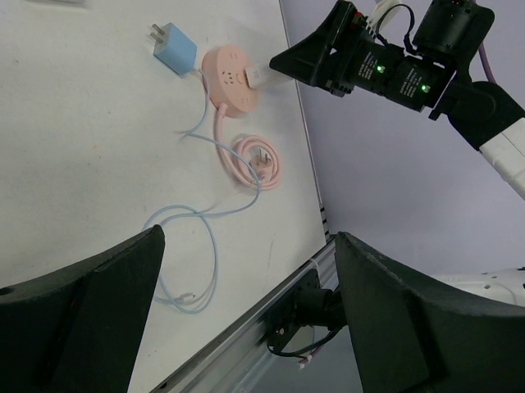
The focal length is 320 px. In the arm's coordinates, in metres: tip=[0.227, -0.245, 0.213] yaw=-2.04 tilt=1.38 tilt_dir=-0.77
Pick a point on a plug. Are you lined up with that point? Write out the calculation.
Plug: pixel (175, 49)
Where the gripper would land, going straight down: (41, 262)
Error right in the picture ≈ 0.071 m
Error up in the picture ≈ 0.254 m
Picture right, in the arm's axes = (cos(yaw), sin(yaw)) = (cos(-2.04), sin(-2.04)) = (-0.452, -0.892)
Picture up, in the arm's axes = (-sin(yaw), cos(yaw)) = (0.892, -0.452)
Move = error right * picture right + error up * picture up = 0.071 * (-0.452, -0.892) + 0.254 * (0.892, -0.452) = (0.194, -0.178) m
Goal = tip + move = (0.227, -0.245) + (0.194, -0.178) = (0.421, -0.423) m
Length of the move = sqrt(0.194^2 + (-0.178)^2) = 0.263 m
Lined up (within 0.02 m)? 0.263 >= 0.02, so no
